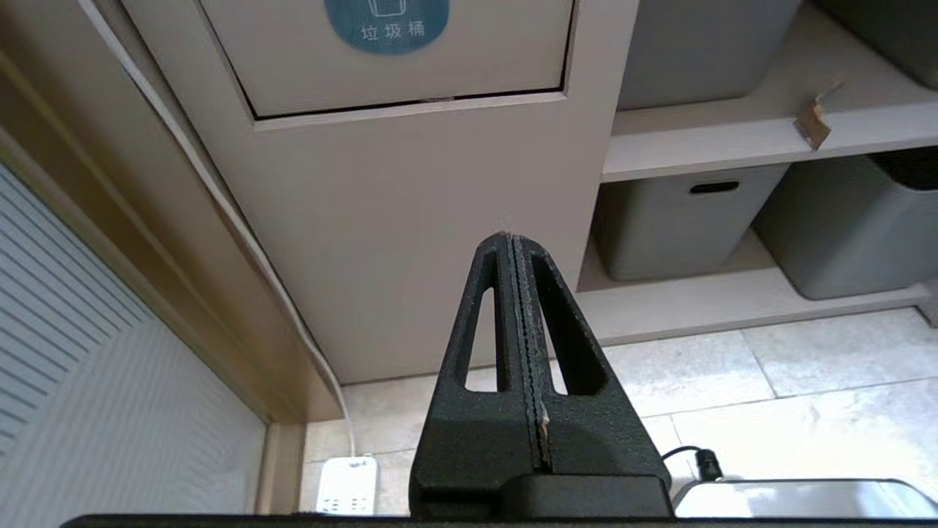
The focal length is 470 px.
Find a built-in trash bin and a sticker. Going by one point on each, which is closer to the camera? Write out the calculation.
Built-in trash bin: pixel (845, 226), depth ≈ 78.0 cm
Sticker: pixel (382, 26), depth ≈ 39.2 cm
Depths: 39.2 < 78.0
Closer: sticker
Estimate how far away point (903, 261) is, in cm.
81.9
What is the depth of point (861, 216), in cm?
74.7
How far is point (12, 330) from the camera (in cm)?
34.2
